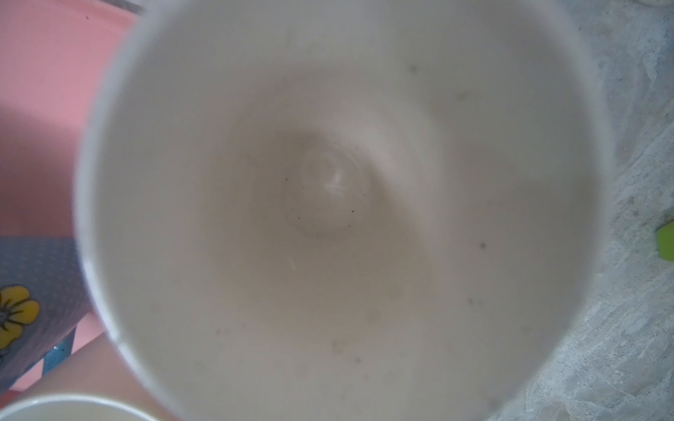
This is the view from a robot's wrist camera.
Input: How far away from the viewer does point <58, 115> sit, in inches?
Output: Approx. 6.2in
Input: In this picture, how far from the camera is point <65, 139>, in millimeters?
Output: Approx. 160mm
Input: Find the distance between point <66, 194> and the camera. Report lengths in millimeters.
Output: Approx. 166mm
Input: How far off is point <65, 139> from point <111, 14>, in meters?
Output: Approx. 0.082m
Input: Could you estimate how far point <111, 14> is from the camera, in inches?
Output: Approx. 5.9in
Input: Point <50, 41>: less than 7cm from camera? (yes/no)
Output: No
